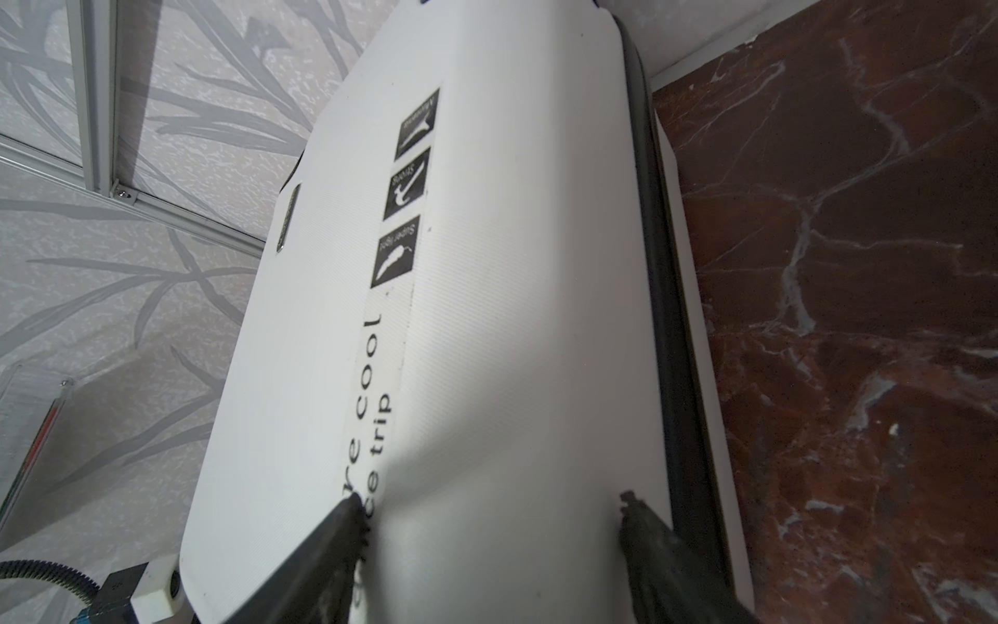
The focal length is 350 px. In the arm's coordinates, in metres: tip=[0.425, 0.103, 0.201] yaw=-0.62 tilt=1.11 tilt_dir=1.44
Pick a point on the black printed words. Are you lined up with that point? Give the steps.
Black printed words: at (372, 378)
Where the gripper would land if lowered vertically: (482, 516)
Error right in the image ≈ -0.027 m
Error up in the image ≈ 0.037 m
Image right, in the arm's axes = (cos(yaw), sin(yaw)) = (cos(-0.62), sin(-0.62)) = (0.814, -0.581)
Image up, in the arm's axes = (-sin(yaw), cos(yaw)) = (0.581, 0.814)
Move = error right · image right + error up · image up = -0.027 · (0.814, -0.581) + 0.037 · (0.581, 0.814) = (0.000, 0.046) m
New position = tip + move = (0.425, 0.103) + (0.000, 0.046) = (0.425, 0.149) m
Distance to move = √(0.000² + 0.046²) = 0.046 m
Lined up (within 0.02 m)? 0.046 ≥ 0.02, so no
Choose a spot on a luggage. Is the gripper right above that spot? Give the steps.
Luggage: at (513, 324)
Where the gripper would land if lowered vertically: (482, 516)
Error right in the image ≈ 0.020 m
Error up in the image ≈ 0.044 m
Image right, in the arm's axes = (cos(yaw), sin(yaw)) = (cos(-0.62), sin(-0.62)) = (0.814, -0.581)
Image up, in the arm's axes = (-sin(yaw), cos(yaw)) = (0.581, 0.814)
Move = error right · image right + error up · image up = 0.020 · (0.814, -0.581) + 0.044 · (0.581, 0.814) = (0.042, 0.024) m
New position = tip + move = (0.425, 0.103) + (0.042, 0.024) = (0.467, 0.127) m
Distance to move = √(0.042² + 0.024²) = 0.048 m
Lined up (within 0.02 m)? 0.048 ≥ 0.02, so no
